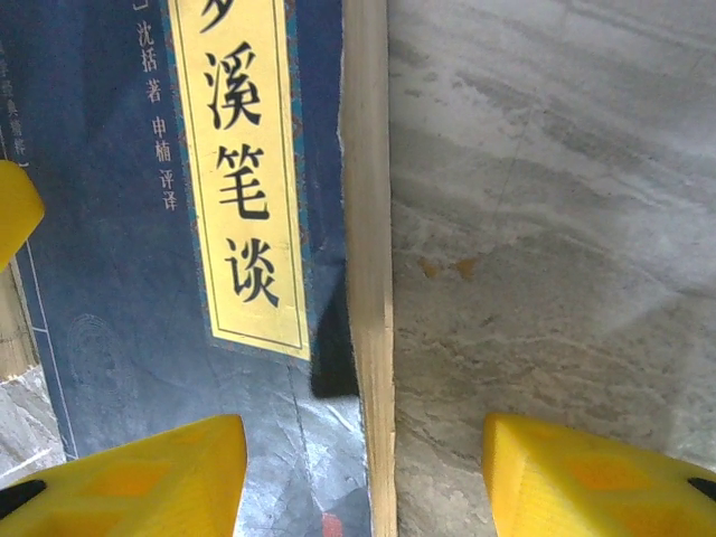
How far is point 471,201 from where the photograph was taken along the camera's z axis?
83 mm

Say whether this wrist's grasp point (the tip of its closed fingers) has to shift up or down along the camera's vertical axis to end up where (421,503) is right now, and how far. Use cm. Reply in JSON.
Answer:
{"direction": "down", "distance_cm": 2.2}

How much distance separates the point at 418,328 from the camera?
0.310ft

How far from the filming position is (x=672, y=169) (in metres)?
0.069

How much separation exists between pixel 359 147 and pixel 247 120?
0.078ft

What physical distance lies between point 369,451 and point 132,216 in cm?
8.1

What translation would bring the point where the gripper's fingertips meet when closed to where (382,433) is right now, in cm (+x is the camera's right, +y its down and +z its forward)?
(0.4, 0.0, 0.1)

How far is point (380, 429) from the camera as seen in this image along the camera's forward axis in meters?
0.093

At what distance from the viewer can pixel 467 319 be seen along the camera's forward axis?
8.9 cm

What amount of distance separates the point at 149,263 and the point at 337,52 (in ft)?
0.236

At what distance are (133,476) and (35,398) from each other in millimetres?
141

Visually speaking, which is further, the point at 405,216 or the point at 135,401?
the point at 135,401

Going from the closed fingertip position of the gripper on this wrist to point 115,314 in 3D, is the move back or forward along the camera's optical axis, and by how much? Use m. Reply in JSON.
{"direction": "forward", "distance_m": 0.030}

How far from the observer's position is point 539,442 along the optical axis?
75 millimetres

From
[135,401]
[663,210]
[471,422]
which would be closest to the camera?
[663,210]

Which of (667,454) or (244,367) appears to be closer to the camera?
(667,454)

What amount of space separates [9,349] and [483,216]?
0.596 feet

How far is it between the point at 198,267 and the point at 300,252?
0.031 m

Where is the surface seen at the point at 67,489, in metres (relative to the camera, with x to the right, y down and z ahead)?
(-0.043, 0.032, 0.063)

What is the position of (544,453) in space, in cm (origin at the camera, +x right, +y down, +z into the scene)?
(3.0, 3.0, 7.1)

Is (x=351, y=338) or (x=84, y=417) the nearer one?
(x=351, y=338)

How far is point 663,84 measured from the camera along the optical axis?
0.218ft

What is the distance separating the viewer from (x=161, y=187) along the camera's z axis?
102 millimetres

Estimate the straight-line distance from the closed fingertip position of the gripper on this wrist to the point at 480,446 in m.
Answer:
0.026

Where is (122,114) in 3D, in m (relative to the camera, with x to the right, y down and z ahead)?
(-0.056, -0.036, 0.102)

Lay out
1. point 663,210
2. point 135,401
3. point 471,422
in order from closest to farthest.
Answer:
point 663,210, point 471,422, point 135,401

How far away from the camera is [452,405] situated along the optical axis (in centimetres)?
9.5
